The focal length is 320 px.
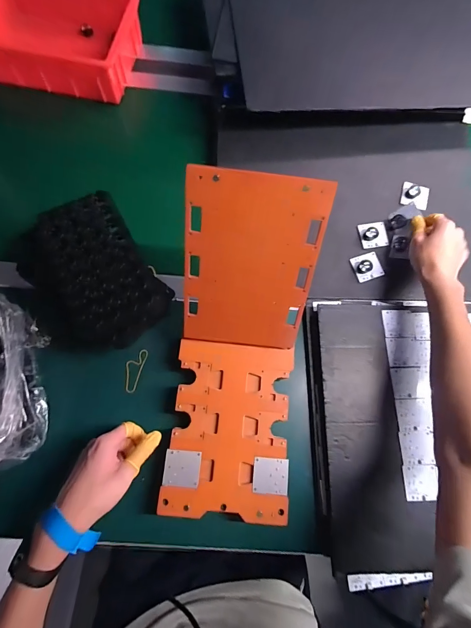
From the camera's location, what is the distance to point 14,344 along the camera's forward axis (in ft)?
1.389

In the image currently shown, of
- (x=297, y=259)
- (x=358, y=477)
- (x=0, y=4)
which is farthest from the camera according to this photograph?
(x=0, y=4)

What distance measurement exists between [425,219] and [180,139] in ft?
1.584

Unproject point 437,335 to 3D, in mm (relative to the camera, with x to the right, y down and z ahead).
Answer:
(275, 29, 439)

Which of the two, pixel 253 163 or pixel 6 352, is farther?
pixel 253 163

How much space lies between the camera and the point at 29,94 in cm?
64.1

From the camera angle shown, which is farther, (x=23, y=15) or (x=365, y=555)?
(x=23, y=15)

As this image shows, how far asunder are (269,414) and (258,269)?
20.7 cm

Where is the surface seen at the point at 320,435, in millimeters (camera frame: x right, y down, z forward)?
(122, 175, 465)

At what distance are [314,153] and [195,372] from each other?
0.499 m

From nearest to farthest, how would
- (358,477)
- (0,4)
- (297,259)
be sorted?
1. (297,259)
2. (358,477)
3. (0,4)

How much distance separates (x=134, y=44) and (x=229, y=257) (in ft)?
1.783

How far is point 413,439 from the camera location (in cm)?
45.5

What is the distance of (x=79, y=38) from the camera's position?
646mm

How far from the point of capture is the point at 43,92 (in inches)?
25.20

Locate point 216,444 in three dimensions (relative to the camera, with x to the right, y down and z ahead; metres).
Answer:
(-0.026, 0.178, 0.440)

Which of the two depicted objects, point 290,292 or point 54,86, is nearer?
point 290,292

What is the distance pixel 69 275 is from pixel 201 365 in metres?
0.216

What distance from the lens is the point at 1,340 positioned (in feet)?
1.359

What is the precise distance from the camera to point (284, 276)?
405mm

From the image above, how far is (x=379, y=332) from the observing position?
0.504 metres

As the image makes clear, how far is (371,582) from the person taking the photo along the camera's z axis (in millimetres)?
410

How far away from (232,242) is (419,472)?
401 mm
